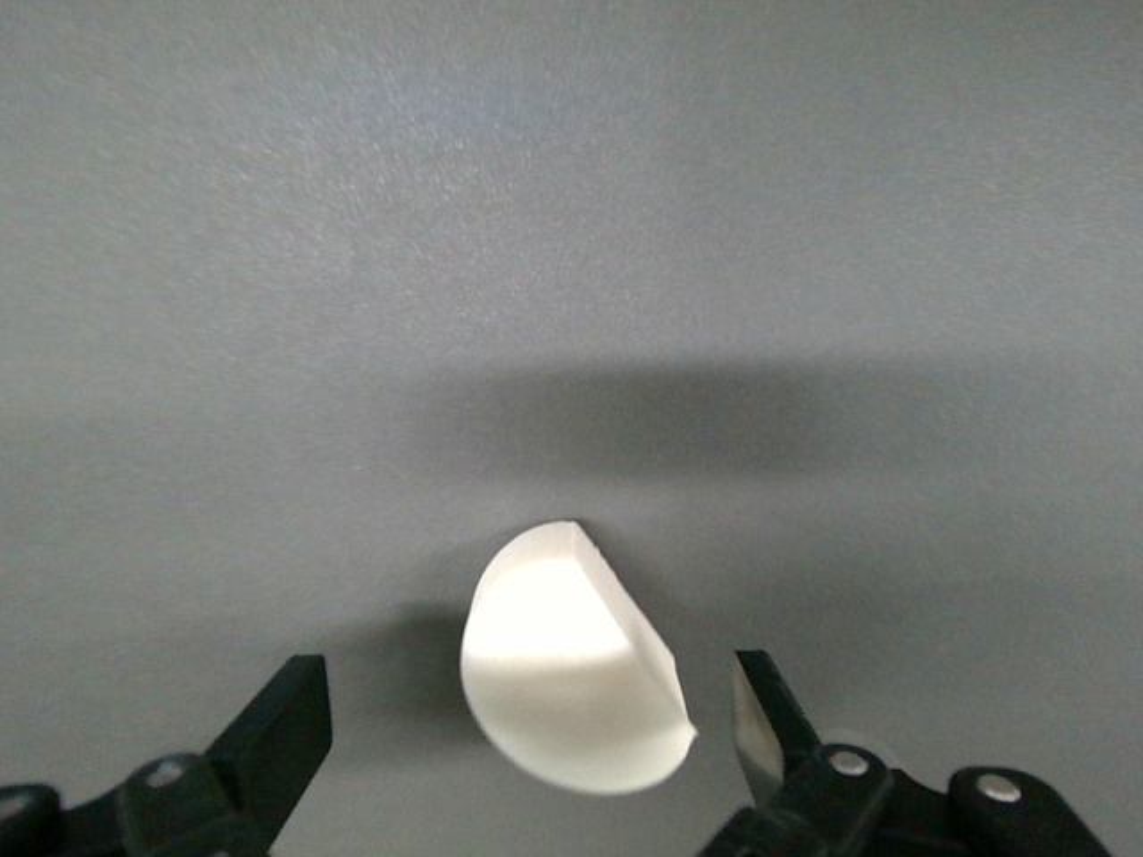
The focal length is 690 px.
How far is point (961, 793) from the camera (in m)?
0.097
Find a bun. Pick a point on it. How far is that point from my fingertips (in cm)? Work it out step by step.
Where the fingertips would meet: at (533, 697), depth ≈ 16.4 cm
Bun: at (568, 666), depth ≈ 15.8 cm
Forward = object depth - fingertip depth = 15.8 - 16.4 = -0.6 cm
Right of the fingertips ≈ 0.8 cm
Down from the fingertips ≈ -0.9 cm
Total distance = √(forward² + right² + down²) = √((-0.6)² + 0.8² + (-0.9)²) = 1.3 cm
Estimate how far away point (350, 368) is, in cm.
17.2
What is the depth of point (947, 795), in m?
0.101
